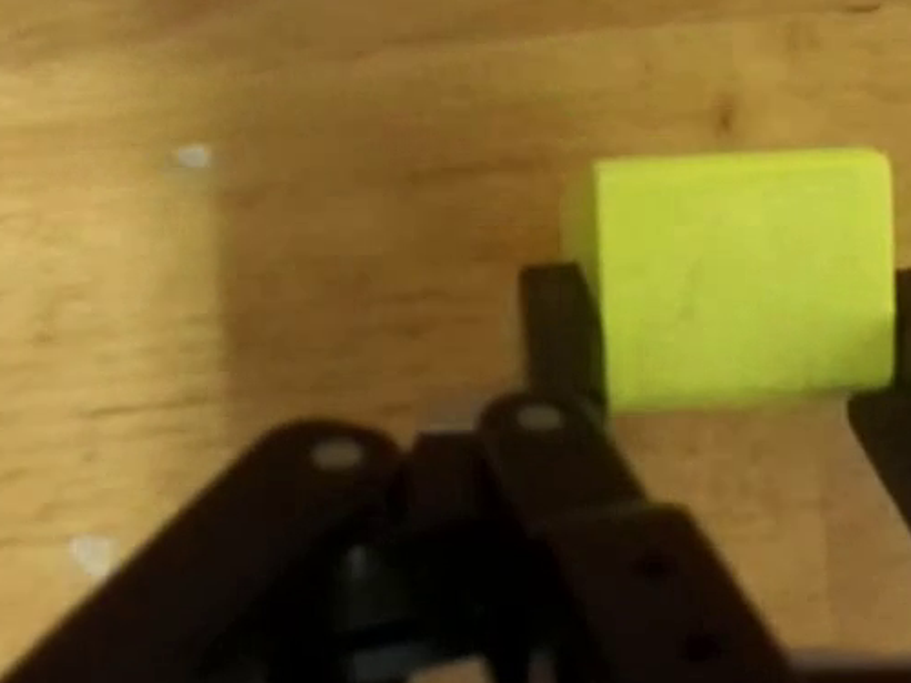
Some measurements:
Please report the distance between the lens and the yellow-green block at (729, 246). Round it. 15 cm
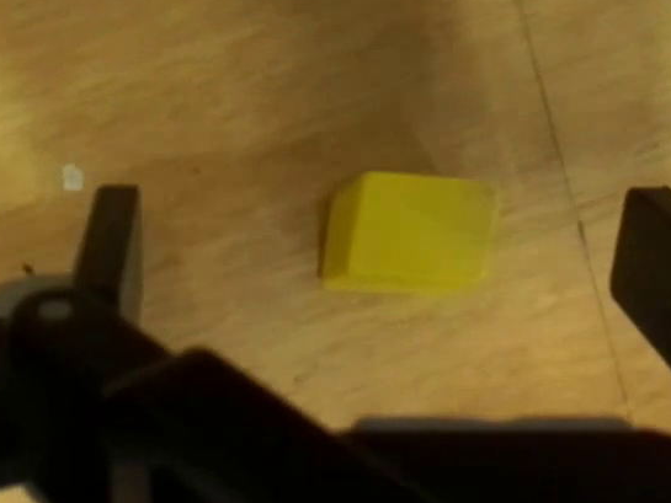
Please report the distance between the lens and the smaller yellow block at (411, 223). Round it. 17 cm
